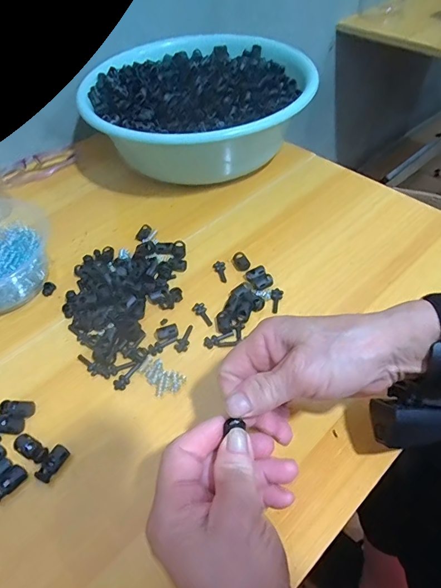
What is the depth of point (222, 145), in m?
0.505
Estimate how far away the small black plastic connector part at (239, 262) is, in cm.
42.9
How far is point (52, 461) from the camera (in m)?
0.303
